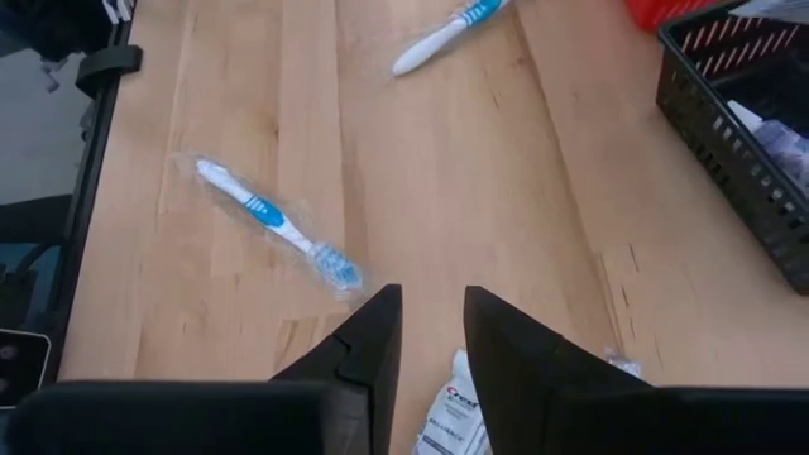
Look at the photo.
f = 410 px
The camera's distance to the toothbrush located at (338,271) comes out to 24.5 centimeters.
The image puts the black bin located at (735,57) at a depth of 23.2 centimeters.
In the camera picture, the vertical way to aim at the black bin is up.
Measured sideways from the fingers, the position of the black bin is 17.9 centimeters to the right.
Laterally, the toothbrush located at (338,271) lies away from the gripper tips by 4.9 centimeters to the left.
